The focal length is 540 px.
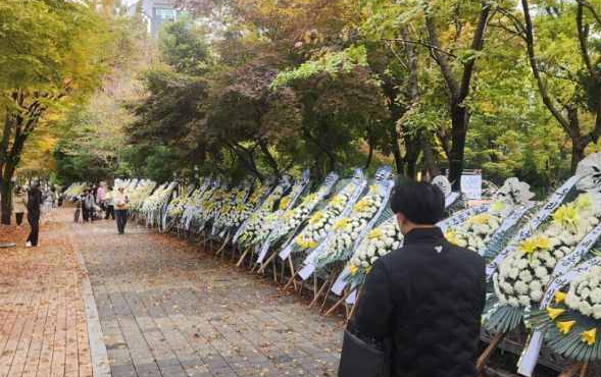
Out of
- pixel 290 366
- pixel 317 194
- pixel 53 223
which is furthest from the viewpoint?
pixel 53 223

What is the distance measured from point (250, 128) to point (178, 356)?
639 centimetres

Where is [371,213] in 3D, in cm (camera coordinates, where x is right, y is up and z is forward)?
(98, -34, 731)

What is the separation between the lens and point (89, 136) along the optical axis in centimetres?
3359

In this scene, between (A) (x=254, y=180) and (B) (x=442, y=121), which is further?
(A) (x=254, y=180)

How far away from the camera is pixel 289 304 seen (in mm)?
7912

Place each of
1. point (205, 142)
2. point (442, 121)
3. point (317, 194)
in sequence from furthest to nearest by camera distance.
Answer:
point (205, 142) → point (317, 194) → point (442, 121)

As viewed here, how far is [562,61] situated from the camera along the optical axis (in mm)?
8121

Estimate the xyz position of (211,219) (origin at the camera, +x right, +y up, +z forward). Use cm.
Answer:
(-230, -81, 1388)

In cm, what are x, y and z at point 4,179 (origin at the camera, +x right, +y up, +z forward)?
(-1125, 33, 2040)

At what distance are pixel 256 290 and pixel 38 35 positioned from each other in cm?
582

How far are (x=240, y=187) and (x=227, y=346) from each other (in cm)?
768

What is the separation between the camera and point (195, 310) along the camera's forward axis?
7.52 metres

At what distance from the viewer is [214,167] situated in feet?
56.5

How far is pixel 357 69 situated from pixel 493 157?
2305 cm

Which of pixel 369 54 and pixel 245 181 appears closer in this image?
pixel 369 54

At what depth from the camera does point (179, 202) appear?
57.8 ft

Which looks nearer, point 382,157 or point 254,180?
point 254,180

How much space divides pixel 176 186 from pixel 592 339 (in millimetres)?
18582

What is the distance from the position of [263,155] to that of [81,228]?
10.8 metres

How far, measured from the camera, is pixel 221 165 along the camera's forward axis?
16714mm

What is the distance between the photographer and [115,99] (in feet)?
98.0

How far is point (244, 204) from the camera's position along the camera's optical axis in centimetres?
1207
